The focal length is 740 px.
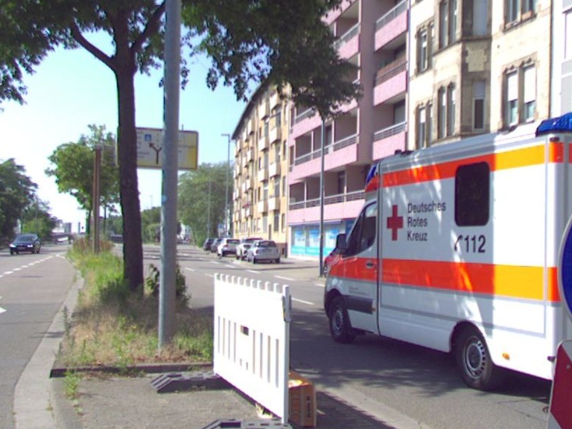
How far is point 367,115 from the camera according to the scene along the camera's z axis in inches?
1522

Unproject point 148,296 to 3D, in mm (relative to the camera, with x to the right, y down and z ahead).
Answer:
(-2876, 1661, 15586)

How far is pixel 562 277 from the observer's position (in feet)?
7.96

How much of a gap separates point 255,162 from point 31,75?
183 ft

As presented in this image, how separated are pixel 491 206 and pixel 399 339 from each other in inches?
101

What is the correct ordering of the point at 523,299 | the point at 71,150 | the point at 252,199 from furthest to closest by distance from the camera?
the point at 252,199
the point at 71,150
the point at 523,299

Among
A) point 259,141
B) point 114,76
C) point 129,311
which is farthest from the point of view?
point 259,141

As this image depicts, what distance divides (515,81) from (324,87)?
11.9 metres

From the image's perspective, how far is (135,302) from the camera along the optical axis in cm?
1367

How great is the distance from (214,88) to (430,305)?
9.99m

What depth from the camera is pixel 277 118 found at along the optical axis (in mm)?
62485

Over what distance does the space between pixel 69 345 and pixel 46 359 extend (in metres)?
0.32

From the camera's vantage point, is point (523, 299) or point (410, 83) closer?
point (523, 299)

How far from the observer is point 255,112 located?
74.0 metres

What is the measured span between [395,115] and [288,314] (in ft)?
113

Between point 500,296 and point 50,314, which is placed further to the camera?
point 50,314

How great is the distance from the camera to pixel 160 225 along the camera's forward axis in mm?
8838

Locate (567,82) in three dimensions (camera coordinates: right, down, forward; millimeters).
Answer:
(8579, -3901, 22559)

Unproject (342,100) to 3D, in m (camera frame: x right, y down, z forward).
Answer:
(1.24, -2.39, 16.19)

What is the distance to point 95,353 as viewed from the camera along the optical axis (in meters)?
8.38

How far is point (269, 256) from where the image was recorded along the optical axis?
44.6 m

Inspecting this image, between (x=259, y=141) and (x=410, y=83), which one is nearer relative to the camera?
(x=410, y=83)

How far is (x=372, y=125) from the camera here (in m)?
38.7
